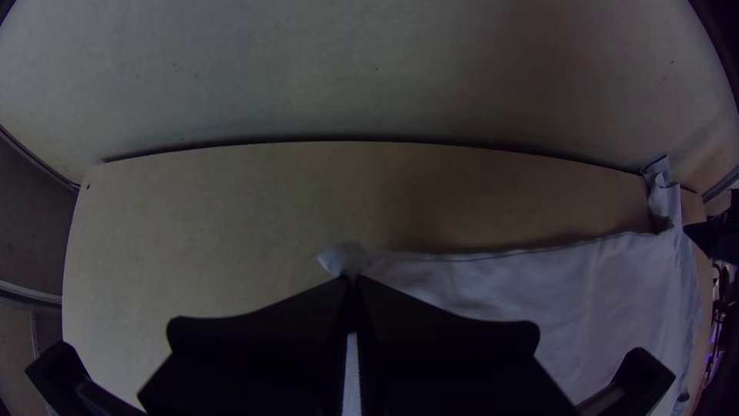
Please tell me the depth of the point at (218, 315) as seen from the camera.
Roughly 149 millimetres.
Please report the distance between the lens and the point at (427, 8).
Roughly 105 millimetres.
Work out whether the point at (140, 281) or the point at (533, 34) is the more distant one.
The point at (140, 281).
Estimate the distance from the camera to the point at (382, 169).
Roughly 183 millimetres.
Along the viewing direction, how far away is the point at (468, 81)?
Roughly 150 millimetres.
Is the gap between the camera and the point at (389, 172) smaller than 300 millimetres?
Yep.
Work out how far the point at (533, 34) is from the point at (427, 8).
Roughly 68 millimetres.
